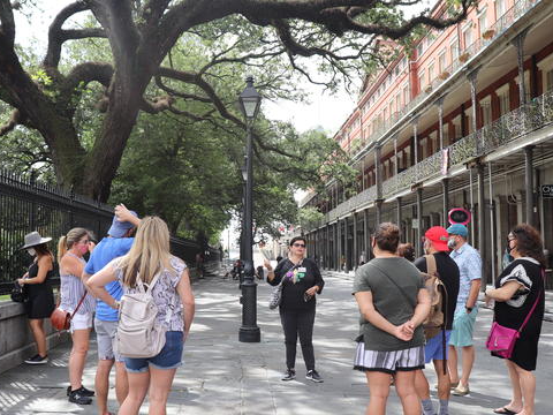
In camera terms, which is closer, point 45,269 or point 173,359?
point 173,359

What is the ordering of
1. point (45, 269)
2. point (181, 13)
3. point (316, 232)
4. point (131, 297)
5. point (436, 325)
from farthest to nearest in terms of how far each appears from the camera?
point (316, 232), point (181, 13), point (45, 269), point (436, 325), point (131, 297)

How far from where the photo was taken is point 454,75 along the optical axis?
23.9 metres

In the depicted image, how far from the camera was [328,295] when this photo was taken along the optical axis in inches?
903

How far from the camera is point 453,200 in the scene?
31.5 metres

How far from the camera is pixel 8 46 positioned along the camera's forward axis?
50.3 feet

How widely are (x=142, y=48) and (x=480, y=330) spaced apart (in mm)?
9791

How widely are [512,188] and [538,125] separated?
21.7ft

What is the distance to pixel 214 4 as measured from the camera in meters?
14.5

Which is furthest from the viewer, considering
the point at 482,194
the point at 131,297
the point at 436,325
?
the point at 482,194

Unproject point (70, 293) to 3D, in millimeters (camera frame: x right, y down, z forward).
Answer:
(-2102, 879, 6380)

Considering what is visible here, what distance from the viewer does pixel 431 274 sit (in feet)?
17.2

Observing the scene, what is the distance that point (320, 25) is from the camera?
701 inches

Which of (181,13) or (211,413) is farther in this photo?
(181,13)

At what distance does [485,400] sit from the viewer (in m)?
6.22

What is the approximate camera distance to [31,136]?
27176 mm

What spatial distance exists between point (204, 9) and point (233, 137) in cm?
1315

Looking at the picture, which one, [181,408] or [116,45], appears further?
[116,45]

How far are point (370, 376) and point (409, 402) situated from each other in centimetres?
32

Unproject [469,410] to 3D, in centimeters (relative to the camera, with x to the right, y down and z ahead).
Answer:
(184, 194, 580)

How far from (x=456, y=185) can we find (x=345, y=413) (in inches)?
986

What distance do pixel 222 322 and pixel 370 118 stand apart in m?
44.1

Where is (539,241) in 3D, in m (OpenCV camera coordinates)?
(2.35, 0.30, 5.44)
